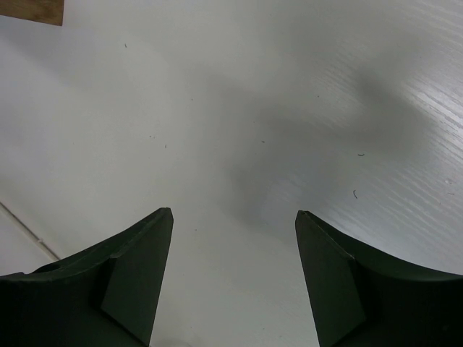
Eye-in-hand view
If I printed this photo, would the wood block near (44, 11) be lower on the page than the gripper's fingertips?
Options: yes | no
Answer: no
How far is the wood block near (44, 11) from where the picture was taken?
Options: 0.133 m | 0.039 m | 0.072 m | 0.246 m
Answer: 0.246 m
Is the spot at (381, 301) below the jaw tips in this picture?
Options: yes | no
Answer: yes
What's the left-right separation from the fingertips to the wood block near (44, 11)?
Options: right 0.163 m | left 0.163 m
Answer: left 0.163 m
